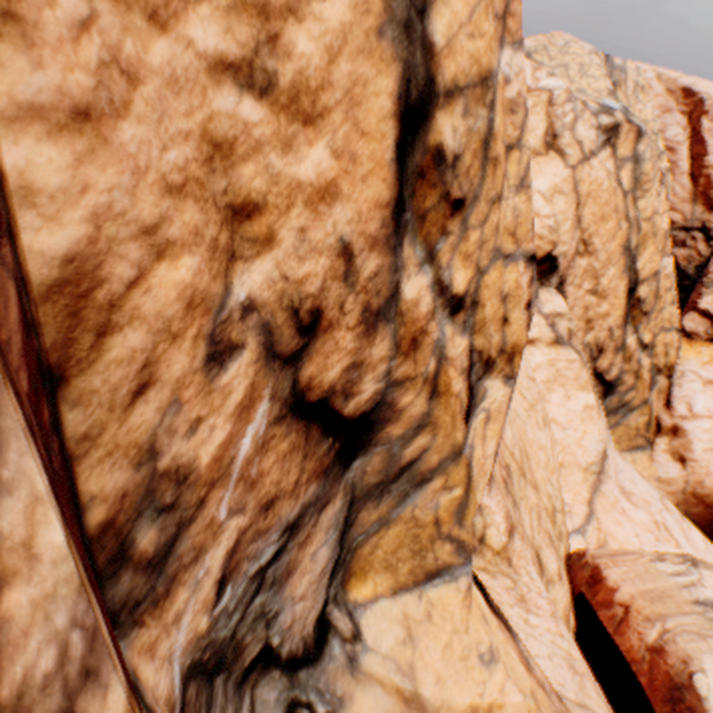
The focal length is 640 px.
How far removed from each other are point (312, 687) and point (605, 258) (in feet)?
83.4

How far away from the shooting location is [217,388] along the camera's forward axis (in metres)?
6.10

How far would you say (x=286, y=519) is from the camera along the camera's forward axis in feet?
26.7

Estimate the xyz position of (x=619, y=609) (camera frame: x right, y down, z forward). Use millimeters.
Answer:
(6822, 6541, 18528)

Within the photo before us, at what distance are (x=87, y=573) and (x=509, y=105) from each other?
9.24 m

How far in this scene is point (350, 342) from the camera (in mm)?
7821

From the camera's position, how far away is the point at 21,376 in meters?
3.30

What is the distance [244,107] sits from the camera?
5.33 meters

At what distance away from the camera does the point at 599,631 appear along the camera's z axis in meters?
21.0

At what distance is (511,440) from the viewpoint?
18.8 meters

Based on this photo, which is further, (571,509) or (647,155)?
(647,155)

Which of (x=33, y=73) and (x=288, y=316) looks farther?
(x=288, y=316)

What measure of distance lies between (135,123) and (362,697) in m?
9.00

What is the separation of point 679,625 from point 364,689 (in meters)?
10.6

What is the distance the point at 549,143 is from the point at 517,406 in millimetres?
12663

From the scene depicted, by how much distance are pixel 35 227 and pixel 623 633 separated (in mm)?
18436

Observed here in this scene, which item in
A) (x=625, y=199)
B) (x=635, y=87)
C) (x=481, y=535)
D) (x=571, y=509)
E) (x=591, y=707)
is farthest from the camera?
(x=635, y=87)

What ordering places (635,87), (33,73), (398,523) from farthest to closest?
(635,87) > (398,523) > (33,73)

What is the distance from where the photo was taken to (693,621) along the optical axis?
17672mm

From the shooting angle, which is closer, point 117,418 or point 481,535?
point 117,418

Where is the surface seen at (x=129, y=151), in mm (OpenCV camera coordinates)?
(-1619, -1459, 4303)

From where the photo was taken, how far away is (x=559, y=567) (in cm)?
1947

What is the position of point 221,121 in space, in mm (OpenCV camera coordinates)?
(-1153, -2003, 5188)
